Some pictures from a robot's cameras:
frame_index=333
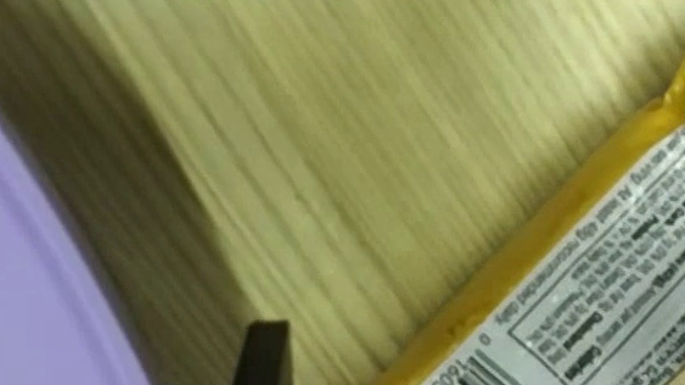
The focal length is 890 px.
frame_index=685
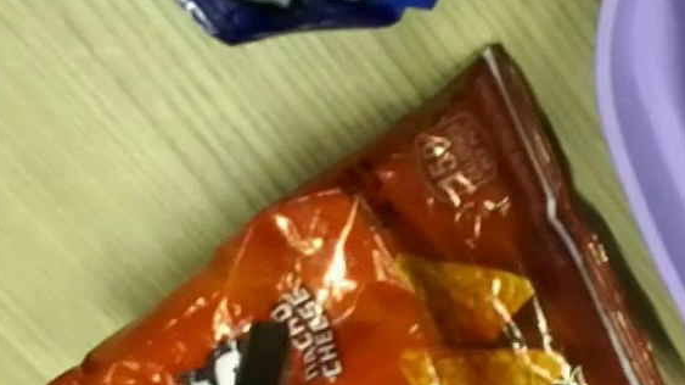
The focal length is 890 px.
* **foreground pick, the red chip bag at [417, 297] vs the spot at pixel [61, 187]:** the red chip bag at [417, 297]
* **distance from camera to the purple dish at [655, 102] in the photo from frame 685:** 0.231 m
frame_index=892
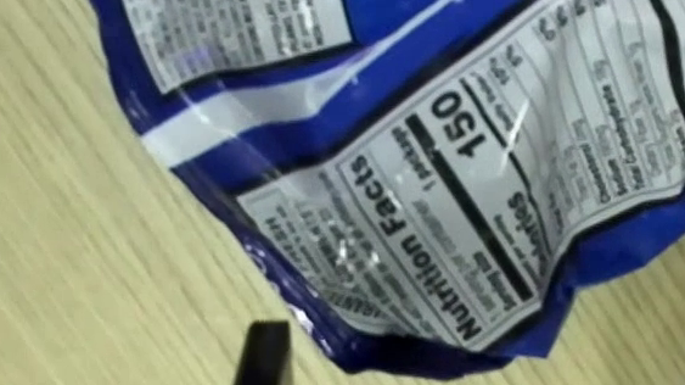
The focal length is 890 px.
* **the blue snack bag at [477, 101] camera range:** 0.158 m
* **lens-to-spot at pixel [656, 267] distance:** 0.220 m
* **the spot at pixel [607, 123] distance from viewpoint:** 0.167 m
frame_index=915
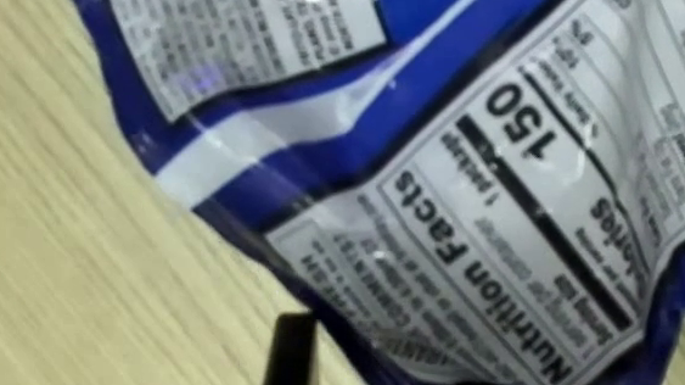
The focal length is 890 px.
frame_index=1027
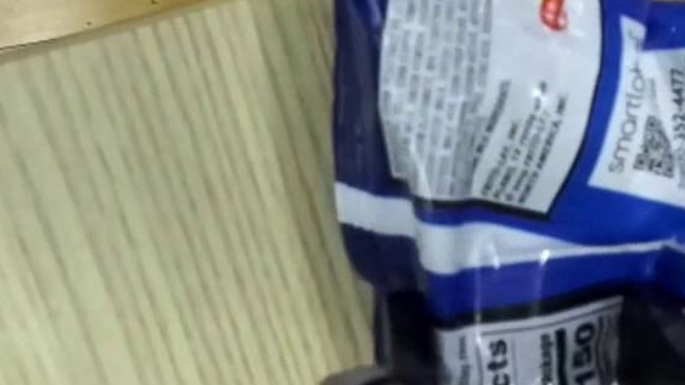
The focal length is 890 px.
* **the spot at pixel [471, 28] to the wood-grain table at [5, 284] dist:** 0.107 m
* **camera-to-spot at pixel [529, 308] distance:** 0.153 m
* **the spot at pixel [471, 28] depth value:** 0.149 m
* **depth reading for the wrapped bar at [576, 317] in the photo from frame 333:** 0.172 m
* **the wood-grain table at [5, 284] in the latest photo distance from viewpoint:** 0.182 m
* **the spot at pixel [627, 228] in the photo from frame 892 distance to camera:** 0.181 m
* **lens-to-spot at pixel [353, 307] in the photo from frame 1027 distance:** 0.193 m
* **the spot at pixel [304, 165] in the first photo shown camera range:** 0.195 m
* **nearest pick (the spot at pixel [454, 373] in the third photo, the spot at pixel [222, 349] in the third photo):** the spot at pixel [454, 373] in the third photo
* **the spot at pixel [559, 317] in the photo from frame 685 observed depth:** 0.225 m
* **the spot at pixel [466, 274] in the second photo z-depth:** 0.218 m
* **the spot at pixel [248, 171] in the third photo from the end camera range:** 0.162 m
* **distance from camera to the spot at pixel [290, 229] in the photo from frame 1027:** 0.187 m
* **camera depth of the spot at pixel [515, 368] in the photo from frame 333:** 0.173 m
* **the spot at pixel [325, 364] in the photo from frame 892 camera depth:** 0.237 m
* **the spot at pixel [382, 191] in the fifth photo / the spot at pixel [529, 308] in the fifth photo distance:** 0.033 m
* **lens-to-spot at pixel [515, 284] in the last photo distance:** 0.152 m
